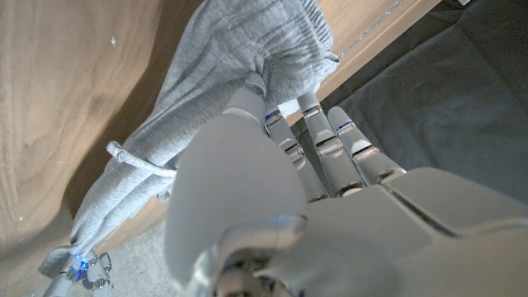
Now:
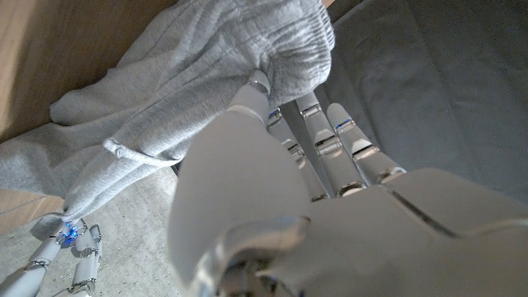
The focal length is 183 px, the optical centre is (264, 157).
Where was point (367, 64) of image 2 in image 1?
[424, 110]
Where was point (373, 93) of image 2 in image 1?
[434, 140]
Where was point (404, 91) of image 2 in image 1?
[477, 138]
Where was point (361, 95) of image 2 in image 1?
[420, 142]
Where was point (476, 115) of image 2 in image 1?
out of view
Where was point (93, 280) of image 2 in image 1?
out of view
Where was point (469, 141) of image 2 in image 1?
out of view
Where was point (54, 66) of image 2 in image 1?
hidden
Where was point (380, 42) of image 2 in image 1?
[439, 87]
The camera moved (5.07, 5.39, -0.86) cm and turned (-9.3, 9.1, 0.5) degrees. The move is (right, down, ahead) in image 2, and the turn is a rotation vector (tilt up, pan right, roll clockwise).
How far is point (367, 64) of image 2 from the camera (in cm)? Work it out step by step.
In image 1: (424, 110)
Lens distortion: small, but non-square pixels can throw off triangulation
Estimated depth ≈ 59.8 cm
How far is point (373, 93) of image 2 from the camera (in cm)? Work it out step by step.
In image 1: (434, 140)
Lens distortion: small, but non-square pixels can throw off triangulation
Estimated depth ≈ 61.4 cm
